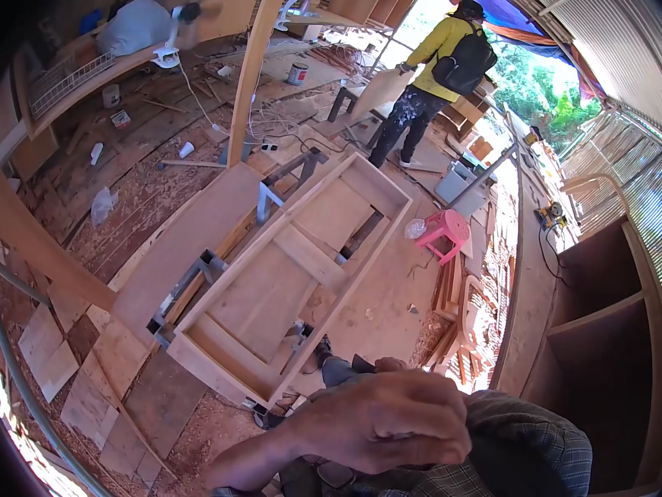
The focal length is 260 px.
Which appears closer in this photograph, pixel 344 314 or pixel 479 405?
pixel 479 405

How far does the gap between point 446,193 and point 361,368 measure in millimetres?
1874

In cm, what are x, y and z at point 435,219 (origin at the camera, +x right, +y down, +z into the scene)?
(77.0, -22.0, 176.9)

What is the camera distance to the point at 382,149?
165.2 cm

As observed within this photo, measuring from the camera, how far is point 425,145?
8.173 ft

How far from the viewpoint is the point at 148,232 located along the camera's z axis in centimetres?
117.1

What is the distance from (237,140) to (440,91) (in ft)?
4.14

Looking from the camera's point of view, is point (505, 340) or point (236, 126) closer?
point (505, 340)

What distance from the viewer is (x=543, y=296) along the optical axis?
2.110ft

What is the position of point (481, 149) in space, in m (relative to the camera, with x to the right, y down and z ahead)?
(2.129, -1.439, 2.984)

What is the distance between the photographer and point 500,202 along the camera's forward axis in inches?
101.34

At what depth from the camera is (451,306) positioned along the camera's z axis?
1.52 metres

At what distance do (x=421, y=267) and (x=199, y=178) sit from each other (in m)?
1.57

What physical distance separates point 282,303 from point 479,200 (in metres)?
1.81

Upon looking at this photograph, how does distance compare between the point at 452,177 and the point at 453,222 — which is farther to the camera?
the point at 452,177

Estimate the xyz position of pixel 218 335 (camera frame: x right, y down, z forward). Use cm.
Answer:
(-37.8, 28.4, 75.5)

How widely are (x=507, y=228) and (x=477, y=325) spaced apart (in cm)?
142.2

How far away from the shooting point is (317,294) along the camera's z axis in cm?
132.5

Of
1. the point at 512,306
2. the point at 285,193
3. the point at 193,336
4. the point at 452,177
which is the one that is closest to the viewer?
the point at 512,306

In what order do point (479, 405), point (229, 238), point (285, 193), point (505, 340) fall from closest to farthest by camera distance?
point (479, 405) → point (505, 340) → point (229, 238) → point (285, 193)

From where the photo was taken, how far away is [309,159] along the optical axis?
128.1cm

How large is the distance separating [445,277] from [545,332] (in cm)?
111.1

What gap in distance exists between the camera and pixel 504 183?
3.03 meters
